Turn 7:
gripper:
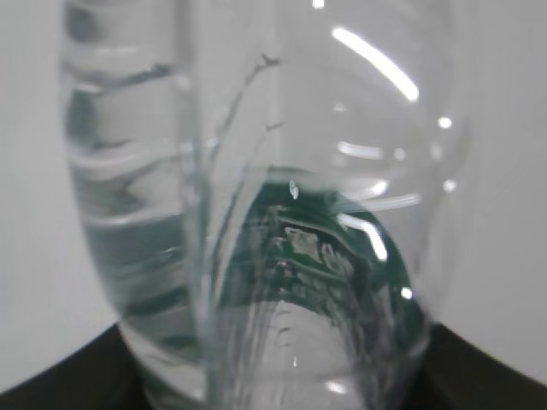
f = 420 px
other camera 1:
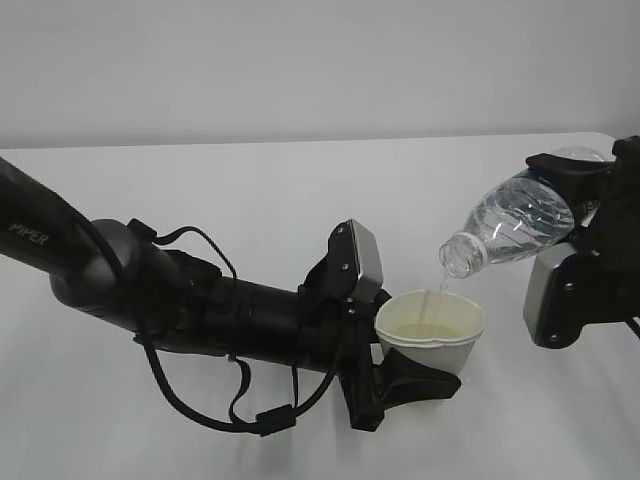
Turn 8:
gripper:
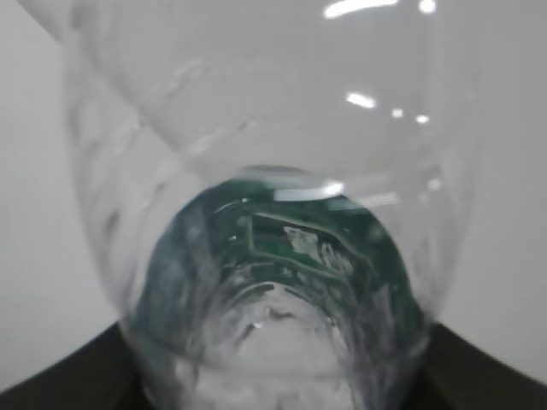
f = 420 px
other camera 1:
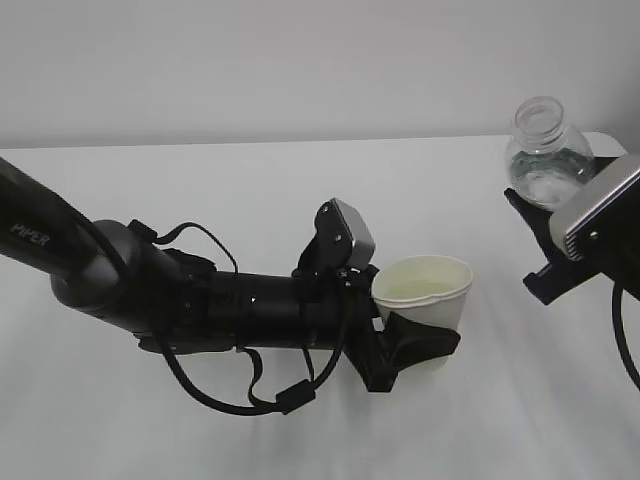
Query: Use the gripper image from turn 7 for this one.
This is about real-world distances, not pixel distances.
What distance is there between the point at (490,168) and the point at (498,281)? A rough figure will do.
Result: I'd say 3 inches.
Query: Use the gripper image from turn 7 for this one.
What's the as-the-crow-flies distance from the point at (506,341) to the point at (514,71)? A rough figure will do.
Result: Roughly 7 inches in a straight line.
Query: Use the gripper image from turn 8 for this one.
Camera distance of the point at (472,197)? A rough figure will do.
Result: Around 17 inches.
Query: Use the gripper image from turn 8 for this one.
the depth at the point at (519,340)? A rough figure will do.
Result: About 18 inches from the camera.
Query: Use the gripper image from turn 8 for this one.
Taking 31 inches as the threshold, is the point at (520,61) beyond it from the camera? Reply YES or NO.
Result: NO.
